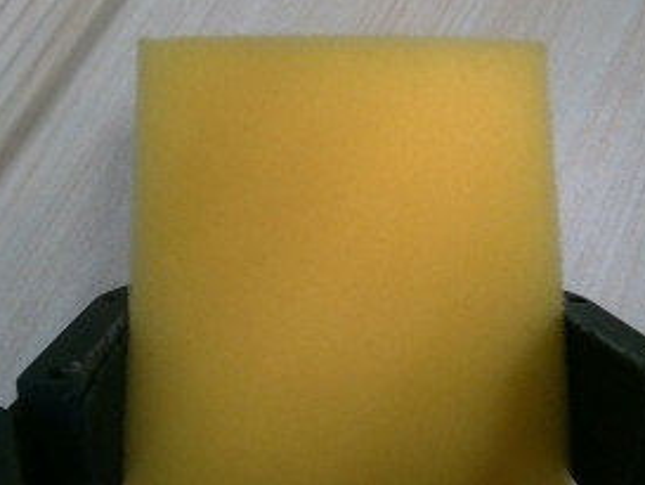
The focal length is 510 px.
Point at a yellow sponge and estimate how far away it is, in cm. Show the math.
Location: (348, 410)
Endpoints: (133, 300), (558, 300)
Size in the image = 558 - 133 = 425 px
Real size ≈ 6.6 cm
Depth = focal length * real size / size in the image = 510 * 6.6 / 425 = 7.9 cm
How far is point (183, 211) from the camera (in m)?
0.08
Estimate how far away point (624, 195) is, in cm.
11.9
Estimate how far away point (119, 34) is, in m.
0.12
